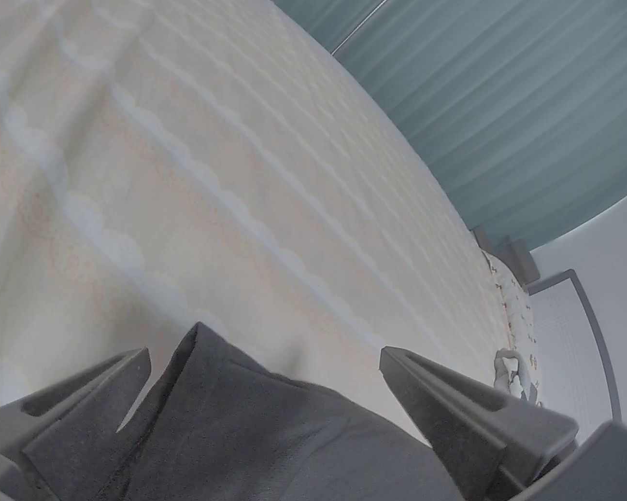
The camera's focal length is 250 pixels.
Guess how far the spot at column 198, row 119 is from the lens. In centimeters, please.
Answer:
16.5 cm.
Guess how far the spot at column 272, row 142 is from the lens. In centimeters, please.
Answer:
22.7 cm.
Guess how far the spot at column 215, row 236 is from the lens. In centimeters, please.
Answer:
13.9 cm.
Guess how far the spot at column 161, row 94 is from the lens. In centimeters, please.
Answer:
14.6 cm.
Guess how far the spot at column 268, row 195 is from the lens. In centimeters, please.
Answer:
19.0 cm.
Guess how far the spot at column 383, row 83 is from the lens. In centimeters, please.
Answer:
110.7 cm.
